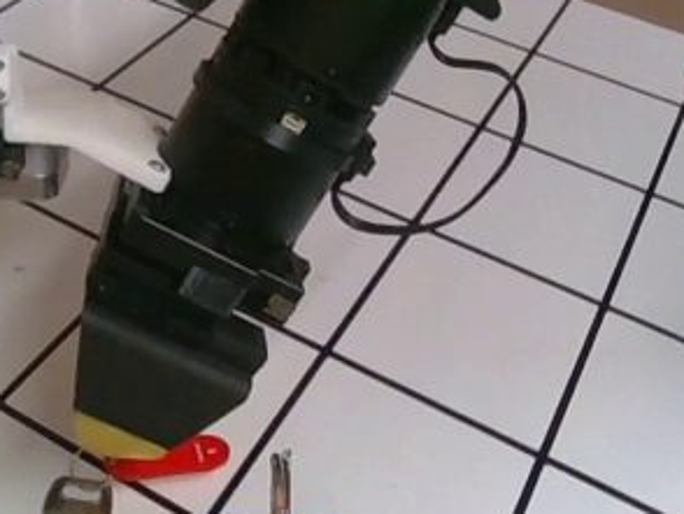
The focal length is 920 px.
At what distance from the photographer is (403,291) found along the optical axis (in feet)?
1.450

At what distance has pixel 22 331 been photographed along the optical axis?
1.282 ft

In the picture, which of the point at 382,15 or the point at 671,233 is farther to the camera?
the point at 671,233

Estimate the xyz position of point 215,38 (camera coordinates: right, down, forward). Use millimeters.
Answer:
(-80, -138, 572)

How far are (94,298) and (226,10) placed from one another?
1.235ft

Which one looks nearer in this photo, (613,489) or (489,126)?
(613,489)

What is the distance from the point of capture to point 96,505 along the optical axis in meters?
0.339

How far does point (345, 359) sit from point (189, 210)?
0.158m

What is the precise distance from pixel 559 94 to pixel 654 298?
171mm

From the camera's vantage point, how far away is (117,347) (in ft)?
0.872

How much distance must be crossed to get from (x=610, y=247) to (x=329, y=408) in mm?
186

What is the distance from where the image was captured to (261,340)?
29.5 cm

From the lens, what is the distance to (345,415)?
387mm

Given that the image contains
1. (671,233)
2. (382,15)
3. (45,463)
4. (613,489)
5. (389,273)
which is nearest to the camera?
(382,15)

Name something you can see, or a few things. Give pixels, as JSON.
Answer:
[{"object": "keyring", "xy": [280, 487]}]

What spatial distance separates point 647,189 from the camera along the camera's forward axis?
20.75 inches

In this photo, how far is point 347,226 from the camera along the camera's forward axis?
1.532 ft

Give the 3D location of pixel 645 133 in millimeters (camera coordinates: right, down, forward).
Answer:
(180, -74, 563)
